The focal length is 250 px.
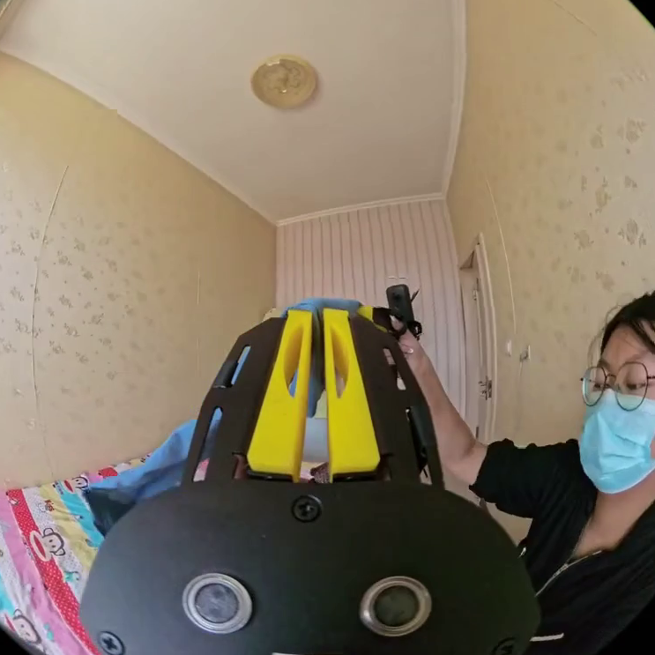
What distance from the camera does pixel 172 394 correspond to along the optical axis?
6.743ft

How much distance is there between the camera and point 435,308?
2.997 m

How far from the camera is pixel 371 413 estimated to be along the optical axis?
76mm

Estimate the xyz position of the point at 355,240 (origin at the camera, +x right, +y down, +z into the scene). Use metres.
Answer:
(0.407, -1.239, 3.394)

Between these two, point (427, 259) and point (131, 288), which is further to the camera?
point (427, 259)

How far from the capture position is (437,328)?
117.19 inches

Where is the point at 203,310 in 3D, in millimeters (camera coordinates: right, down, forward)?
(-1326, -170, 2450)

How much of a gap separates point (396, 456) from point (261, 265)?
359.1cm

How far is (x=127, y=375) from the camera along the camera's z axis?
63.89 inches

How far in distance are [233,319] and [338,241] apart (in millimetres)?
1852

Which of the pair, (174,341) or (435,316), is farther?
(435,316)

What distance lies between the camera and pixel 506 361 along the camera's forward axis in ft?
4.877

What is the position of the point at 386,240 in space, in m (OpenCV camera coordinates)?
(0.822, -1.196, 3.248)

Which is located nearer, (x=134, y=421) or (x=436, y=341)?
(x=134, y=421)

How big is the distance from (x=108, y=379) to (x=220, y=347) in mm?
1339

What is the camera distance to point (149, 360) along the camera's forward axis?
1.838m

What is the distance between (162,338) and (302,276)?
218.3 cm

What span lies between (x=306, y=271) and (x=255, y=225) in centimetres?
100.2

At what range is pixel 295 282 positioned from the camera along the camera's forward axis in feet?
11.991

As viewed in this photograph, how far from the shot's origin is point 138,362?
5.696 ft

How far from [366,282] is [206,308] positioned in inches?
80.54
